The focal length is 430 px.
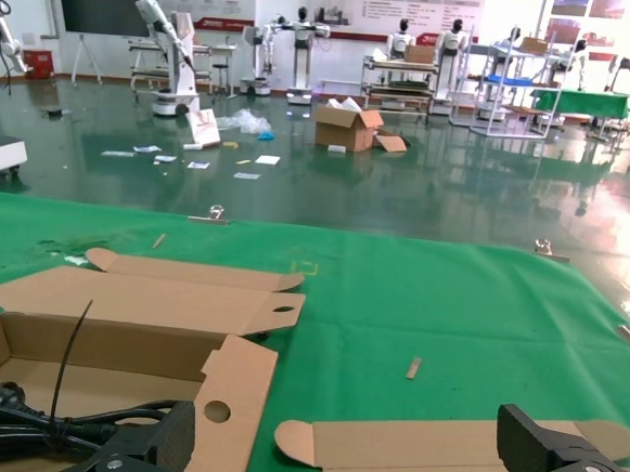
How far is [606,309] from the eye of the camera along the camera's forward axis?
1.857 feet

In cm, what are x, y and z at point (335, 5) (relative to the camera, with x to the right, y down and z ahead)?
(25.7, -287.4, 523.6)

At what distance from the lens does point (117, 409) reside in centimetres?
37.2

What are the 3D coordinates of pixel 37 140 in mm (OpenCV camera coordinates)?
(-2397, -829, 3658)

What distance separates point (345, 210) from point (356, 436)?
98.75 inches

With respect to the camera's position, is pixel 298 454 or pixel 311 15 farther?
pixel 311 15

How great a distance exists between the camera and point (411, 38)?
17.011 feet

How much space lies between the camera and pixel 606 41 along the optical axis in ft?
15.832

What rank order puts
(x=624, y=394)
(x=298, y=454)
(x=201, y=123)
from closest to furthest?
(x=298, y=454) < (x=624, y=394) < (x=201, y=123)

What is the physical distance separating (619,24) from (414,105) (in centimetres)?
243.8

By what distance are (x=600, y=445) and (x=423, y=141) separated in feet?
14.308

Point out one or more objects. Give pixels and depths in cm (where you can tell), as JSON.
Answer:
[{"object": "cable", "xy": [37, 425]}, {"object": "green cloth", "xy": [459, 316], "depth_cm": 53.5}]

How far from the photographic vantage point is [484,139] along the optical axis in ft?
15.281

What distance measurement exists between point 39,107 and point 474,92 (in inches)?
199.33

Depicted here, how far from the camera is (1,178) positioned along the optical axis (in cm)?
282.9

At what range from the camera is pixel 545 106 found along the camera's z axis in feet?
15.292

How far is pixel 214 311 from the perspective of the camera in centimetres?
45.9

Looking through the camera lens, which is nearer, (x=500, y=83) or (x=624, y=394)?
(x=624, y=394)
